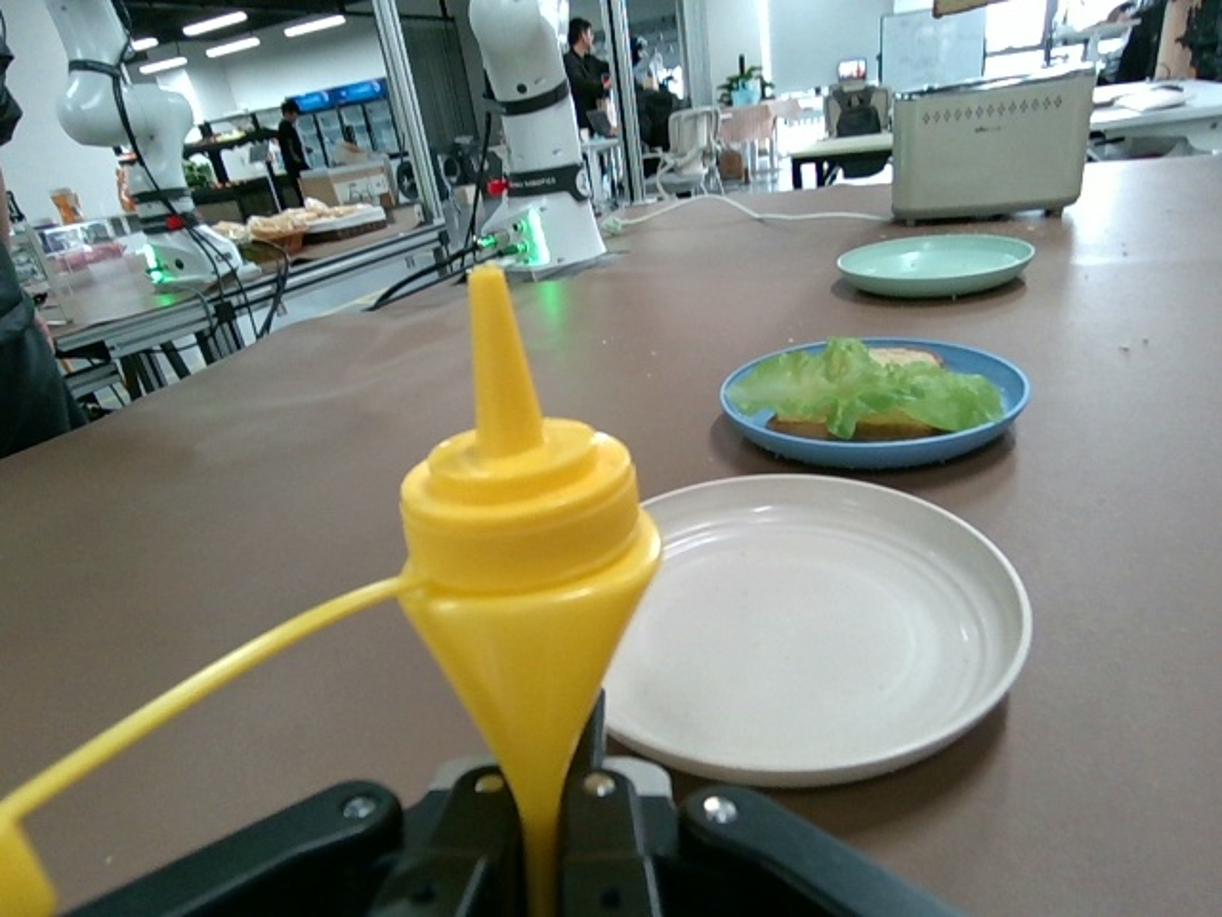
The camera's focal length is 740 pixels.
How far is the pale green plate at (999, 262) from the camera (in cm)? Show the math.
True size ≈ 19.0 cm
Edges: (839, 266), (1024, 266)
Apparent size = 1024 − 839 = 185 px
Distance from the camera = focal length × true size ÷ apparent size = 740 × 19.0 ÷ 185 = 76.0 cm
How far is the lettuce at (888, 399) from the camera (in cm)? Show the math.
True size ≈ 14.9 cm
Edges: (756, 365), (985, 424)
Apparent size = √((985 − 756)² + (424 − 365)²) = 236 px
Distance from the camera = focal length × true size ÷ apparent size = 740 × 14.9 ÷ 236 = 46.7 cm
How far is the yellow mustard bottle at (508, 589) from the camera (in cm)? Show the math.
True size ≈ 3.6 cm
Edges: (409, 560), (625, 624)
Apparent size = √((625 − 409)² + (624 − 560)²) = 225 px
Distance from the camera = focal length × true size ÷ apparent size = 740 × 3.6 ÷ 225 = 11.8 cm
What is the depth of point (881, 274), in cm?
82.0
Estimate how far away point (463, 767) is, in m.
0.124
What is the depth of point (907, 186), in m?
1.074
